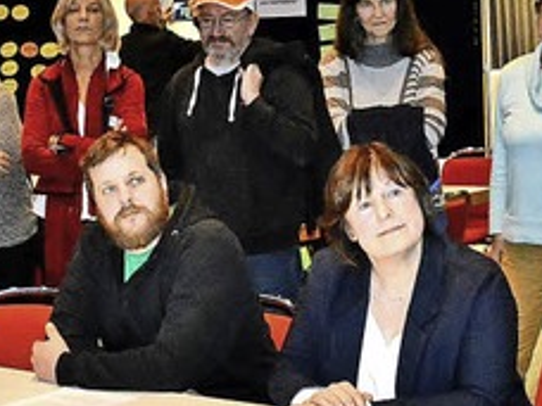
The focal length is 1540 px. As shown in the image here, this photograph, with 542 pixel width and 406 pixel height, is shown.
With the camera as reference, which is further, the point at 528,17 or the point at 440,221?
the point at 528,17

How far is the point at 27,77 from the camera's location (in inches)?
464

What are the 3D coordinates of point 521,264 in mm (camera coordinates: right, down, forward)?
(815, 200, 5002)

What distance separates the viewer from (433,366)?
3175 millimetres

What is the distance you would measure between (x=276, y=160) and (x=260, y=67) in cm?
32

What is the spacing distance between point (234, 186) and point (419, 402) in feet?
7.22

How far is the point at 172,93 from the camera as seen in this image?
208 inches

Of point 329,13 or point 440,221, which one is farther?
point 329,13

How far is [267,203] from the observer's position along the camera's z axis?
16.8 feet

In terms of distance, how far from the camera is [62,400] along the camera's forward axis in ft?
11.0

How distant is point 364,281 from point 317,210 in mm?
1895

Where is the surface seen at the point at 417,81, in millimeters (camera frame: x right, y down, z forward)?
(499, -414, 5225)

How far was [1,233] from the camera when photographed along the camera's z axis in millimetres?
5459

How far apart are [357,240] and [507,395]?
478mm

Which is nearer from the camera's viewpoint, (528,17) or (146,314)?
(146,314)

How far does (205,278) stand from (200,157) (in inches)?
61.5

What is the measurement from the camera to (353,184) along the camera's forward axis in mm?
3303

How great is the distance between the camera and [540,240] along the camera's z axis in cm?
491

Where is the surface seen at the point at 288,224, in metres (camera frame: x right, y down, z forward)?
(0.06, 0.07, 5.15)

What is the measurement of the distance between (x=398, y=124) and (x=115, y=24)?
1.18 metres

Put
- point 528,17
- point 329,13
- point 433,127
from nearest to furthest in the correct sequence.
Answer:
point 433,127, point 329,13, point 528,17

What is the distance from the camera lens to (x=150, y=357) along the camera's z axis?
139 inches

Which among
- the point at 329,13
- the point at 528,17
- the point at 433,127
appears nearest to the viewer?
the point at 433,127
